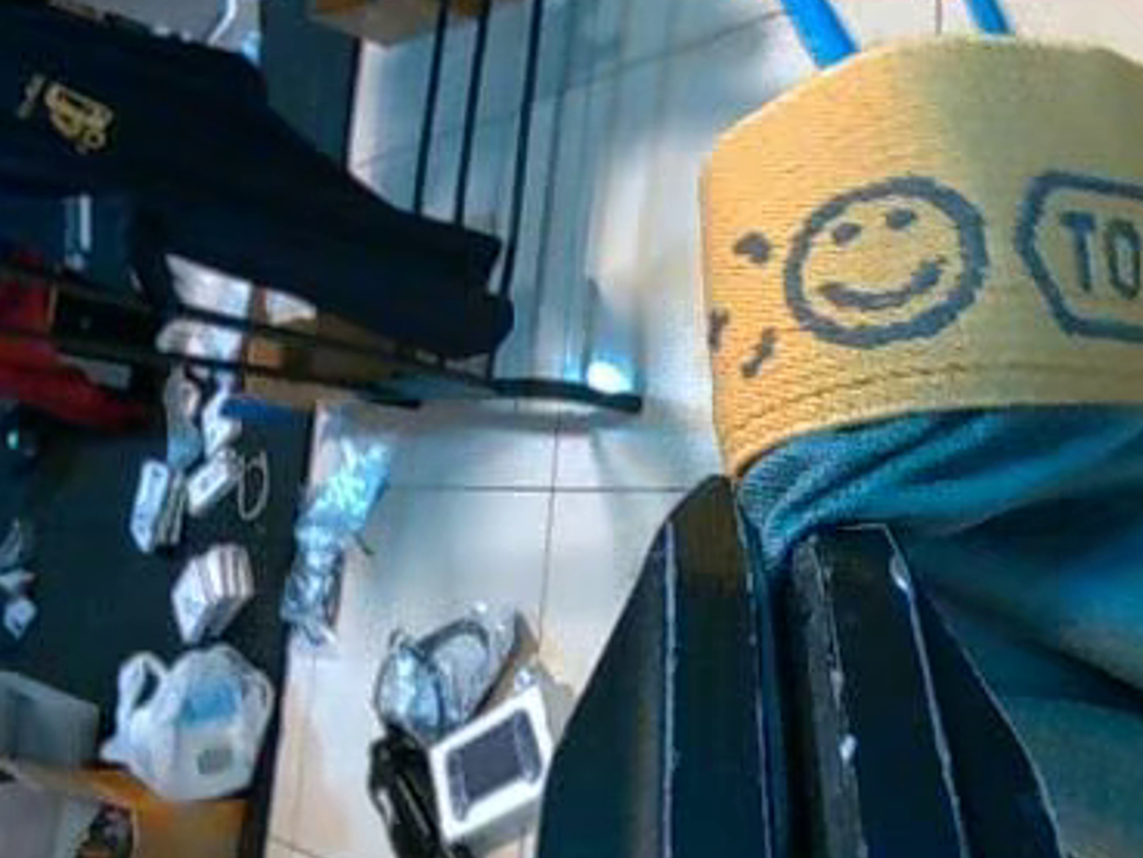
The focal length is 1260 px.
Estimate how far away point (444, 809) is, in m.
1.458
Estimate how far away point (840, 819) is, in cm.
7.1
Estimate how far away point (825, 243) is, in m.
0.102
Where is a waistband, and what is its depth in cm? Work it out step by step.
Pixel: (1005, 261)
Edge pixels: (1035, 44), (1074, 404)
Span in the image = √((1074 − 1035)² + (404 − 44)²) = 362 px
Real span ≈ 3.1 cm
Distance = focal length × real span ÷ span in the image = 1260 × 3.1 ÷ 362 = 10.8 cm
